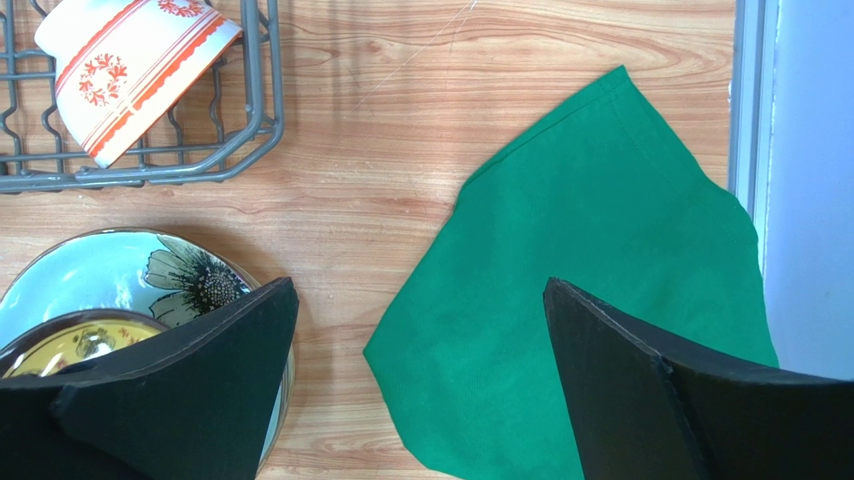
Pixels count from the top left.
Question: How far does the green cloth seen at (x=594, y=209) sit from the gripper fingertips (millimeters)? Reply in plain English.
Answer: Straight-line range from the fingertips to the green cloth: 188 millimeters.

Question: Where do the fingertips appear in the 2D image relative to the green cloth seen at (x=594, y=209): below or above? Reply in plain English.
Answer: The fingertips appear below the green cloth seen at (x=594, y=209) in the 2D image.

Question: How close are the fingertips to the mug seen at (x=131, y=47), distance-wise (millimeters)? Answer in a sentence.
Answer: The straight-line distance between the gripper tips and the mug seen at (x=131, y=47) is 180 millimeters.

